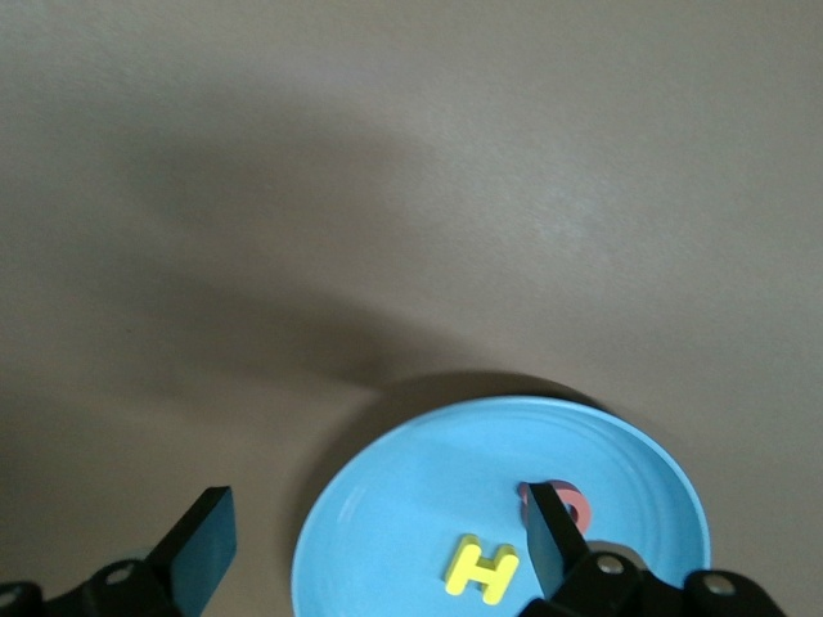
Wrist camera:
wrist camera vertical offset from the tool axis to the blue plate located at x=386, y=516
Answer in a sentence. Relative to where the jaws point in the wrist view, the blue plate located at x=386, y=516 is 4.9 cm down.
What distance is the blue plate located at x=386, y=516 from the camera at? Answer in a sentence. In this image, the depth of the blue plate located at x=386, y=516 is roughly 24.2 cm.
